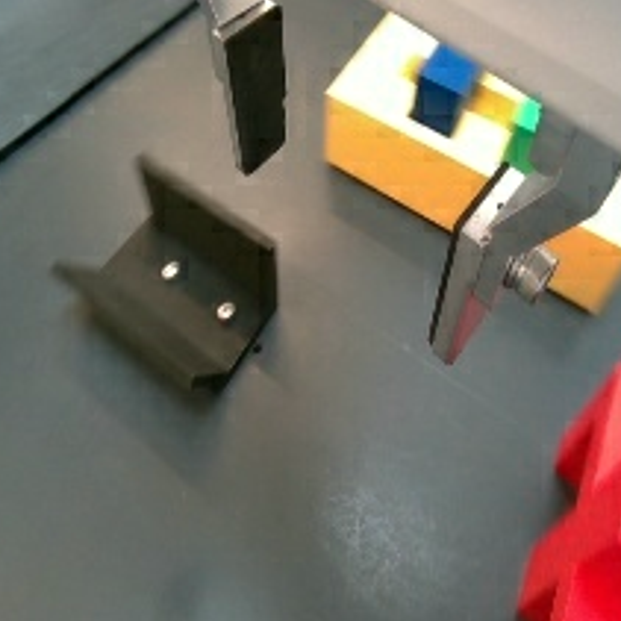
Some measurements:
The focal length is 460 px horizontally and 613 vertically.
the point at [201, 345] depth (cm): 31.0
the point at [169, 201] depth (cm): 33.4
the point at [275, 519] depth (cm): 26.4
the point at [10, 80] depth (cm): 40.3
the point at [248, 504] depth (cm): 26.7
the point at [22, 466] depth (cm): 27.7
